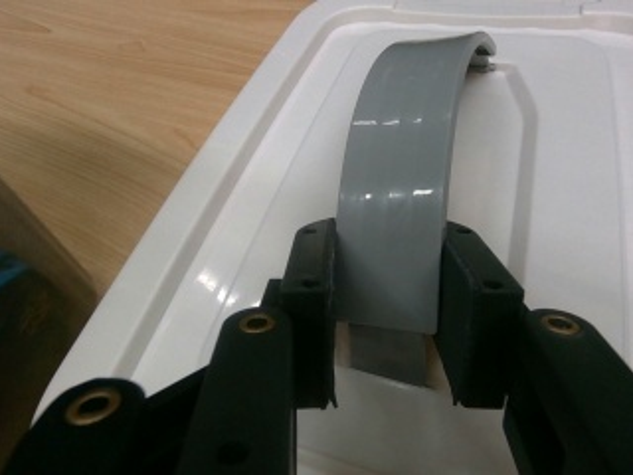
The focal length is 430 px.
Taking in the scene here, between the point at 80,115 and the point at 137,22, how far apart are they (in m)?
0.095

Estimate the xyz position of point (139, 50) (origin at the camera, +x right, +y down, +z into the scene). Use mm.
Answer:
(-116, -123, 288)

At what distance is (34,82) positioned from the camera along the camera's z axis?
0.282 meters

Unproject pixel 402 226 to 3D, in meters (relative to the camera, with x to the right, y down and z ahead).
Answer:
(0.021, -0.003, 0.104)

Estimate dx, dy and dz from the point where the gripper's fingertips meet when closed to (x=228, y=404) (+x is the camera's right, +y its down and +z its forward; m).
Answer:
(-0.026, 0.015, -0.056)

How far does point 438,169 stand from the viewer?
105 mm

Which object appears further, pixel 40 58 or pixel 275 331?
pixel 40 58

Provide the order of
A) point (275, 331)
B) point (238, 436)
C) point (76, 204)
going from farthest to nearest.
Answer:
1. point (76, 204)
2. point (275, 331)
3. point (238, 436)

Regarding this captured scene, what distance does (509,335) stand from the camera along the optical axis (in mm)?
76

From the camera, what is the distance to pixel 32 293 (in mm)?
155

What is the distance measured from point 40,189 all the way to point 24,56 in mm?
132

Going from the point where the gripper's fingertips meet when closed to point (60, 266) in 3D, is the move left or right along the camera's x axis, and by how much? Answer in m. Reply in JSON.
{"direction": "left", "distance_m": 0.115}

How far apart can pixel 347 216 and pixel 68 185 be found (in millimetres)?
179

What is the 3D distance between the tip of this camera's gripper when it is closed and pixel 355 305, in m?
0.012

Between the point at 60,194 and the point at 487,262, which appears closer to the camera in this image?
the point at 487,262

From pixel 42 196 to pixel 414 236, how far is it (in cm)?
20.5

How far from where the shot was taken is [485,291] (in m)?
0.074

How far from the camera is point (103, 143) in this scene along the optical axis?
0.795 feet

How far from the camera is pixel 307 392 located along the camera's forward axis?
0.269 feet

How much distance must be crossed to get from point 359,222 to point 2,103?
272 mm

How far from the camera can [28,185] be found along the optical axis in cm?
23.2

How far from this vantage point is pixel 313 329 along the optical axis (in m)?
0.078

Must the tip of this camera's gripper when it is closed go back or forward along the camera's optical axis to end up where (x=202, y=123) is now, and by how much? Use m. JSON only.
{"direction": "forward", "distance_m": 0.130}

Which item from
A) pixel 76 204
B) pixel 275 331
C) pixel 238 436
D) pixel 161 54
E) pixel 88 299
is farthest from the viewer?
pixel 161 54

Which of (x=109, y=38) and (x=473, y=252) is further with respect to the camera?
(x=109, y=38)

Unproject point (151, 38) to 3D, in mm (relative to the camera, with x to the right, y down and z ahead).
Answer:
(-111, -134, 294)

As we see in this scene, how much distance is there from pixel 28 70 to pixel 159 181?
0.152 metres
